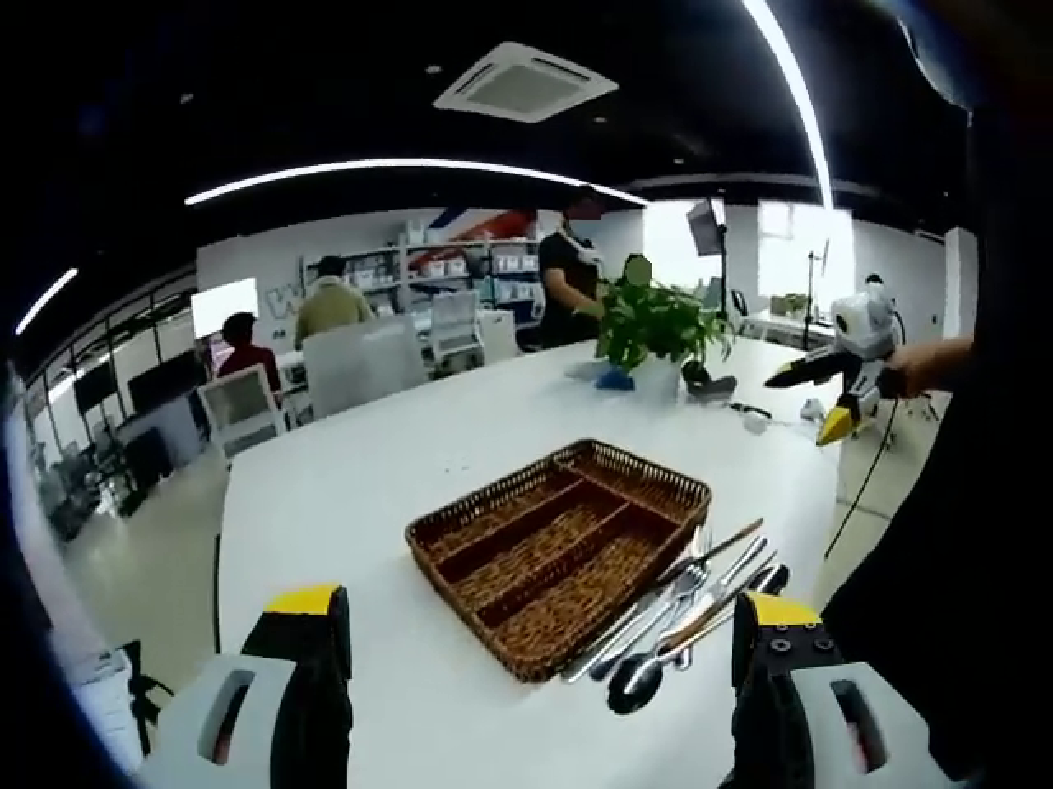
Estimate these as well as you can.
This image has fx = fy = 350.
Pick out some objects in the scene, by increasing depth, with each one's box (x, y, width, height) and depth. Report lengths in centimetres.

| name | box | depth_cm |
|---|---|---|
| metal spoon | [609, 536, 159, 177] | 25.9 |
| metal spoon | [607, 564, 183, 151] | 31.3 |
| table knife | [658, 536, 110, 118] | 33.2 |
| metal fork | [671, 528, 43, 143] | 41.6 |
| brown wicker tray | [406, 439, 305, 242] | 41.7 |
| green potted plant | [597, 255, 137, 146] | 80.2 |
| white office chair | [303, 314, 125, 105] | 111.8 |
| white office chair | [429, 289, 53, 78] | 285.8 |
| green potted plant | [783, 293, 25, 24] | 300.4 |
| white office chair | [479, 309, 41, 56] | 319.2 |

